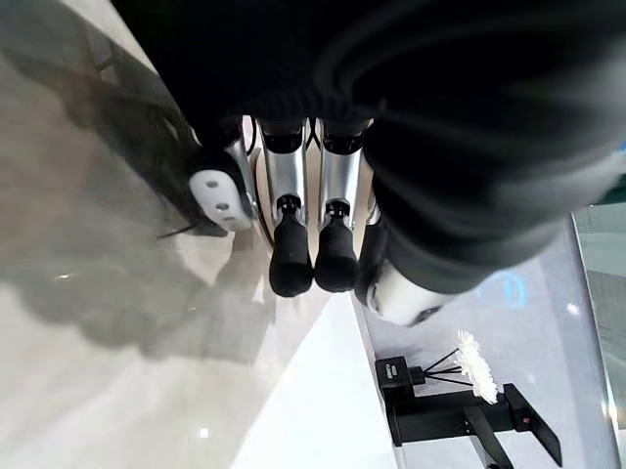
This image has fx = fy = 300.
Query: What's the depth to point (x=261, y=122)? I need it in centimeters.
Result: Point (x=261, y=122) sits about 9.6 centimeters away.
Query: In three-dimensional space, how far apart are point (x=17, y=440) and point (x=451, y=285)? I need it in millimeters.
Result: Close to 96 millimeters.
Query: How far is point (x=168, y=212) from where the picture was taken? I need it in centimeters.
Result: 9.7 centimeters.
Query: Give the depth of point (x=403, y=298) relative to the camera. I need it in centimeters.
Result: I'd estimate 9.2 centimeters.
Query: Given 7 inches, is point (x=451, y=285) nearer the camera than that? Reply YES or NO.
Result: YES
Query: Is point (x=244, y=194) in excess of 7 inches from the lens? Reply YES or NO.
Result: NO
